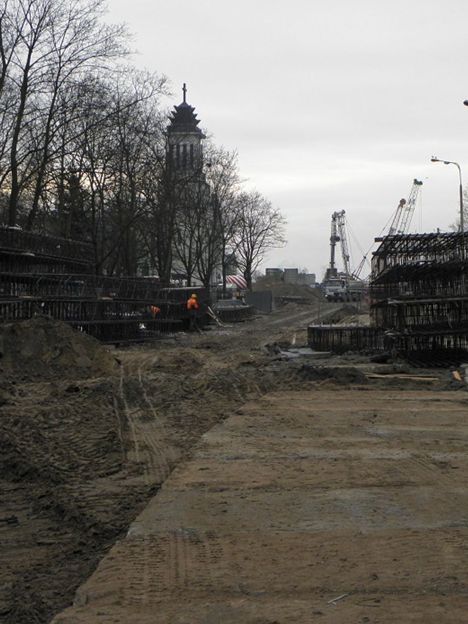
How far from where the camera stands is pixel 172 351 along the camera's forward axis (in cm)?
2788

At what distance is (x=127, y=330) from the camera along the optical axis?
111 ft

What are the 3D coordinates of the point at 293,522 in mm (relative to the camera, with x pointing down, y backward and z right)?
(1582, -6788, 451)

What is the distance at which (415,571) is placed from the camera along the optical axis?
549 centimetres

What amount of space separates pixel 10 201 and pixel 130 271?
16.4 m

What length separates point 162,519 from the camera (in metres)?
6.91

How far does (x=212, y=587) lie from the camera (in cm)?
531

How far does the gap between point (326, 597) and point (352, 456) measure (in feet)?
15.1

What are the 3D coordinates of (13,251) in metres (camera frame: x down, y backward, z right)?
(-2.00, -30.02, -7.33)

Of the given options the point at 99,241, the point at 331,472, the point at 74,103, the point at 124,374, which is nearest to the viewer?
the point at 331,472

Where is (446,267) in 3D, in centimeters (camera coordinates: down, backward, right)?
(-119, -2376, 569)

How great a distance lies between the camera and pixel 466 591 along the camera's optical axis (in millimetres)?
5136

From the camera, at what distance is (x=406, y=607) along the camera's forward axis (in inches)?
193

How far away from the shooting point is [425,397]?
15.8 m

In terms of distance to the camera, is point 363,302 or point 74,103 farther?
point 363,302

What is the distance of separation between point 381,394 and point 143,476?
8173 mm

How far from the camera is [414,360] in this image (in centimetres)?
2339

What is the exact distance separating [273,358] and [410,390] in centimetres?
804

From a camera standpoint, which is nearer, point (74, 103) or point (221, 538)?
point (221, 538)

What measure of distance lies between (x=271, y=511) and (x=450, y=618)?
8.52 ft

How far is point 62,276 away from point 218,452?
22673 millimetres

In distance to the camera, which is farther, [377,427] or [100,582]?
[377,427]

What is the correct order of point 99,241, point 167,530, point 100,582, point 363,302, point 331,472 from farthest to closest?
point 363,302 > point 99,241 > point 331,472 > point 167,530 > point 100,582
